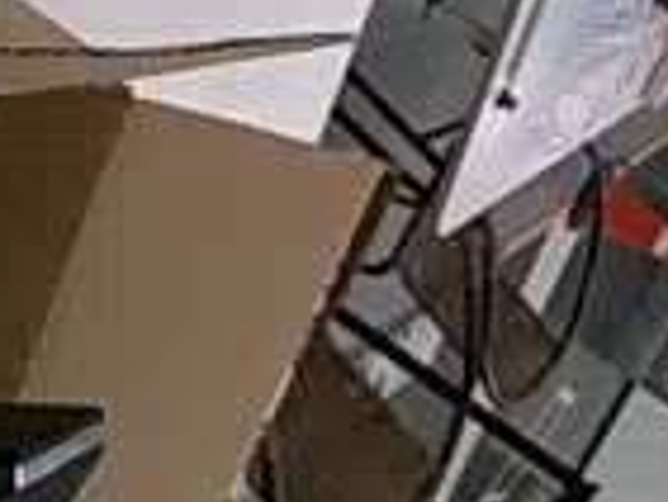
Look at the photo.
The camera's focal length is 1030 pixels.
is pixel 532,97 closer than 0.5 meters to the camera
No.
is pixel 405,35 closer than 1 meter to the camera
No.
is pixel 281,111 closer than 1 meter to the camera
Yes.
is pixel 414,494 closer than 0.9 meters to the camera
No.
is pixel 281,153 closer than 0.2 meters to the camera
No.
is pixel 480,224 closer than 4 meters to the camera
Yes.
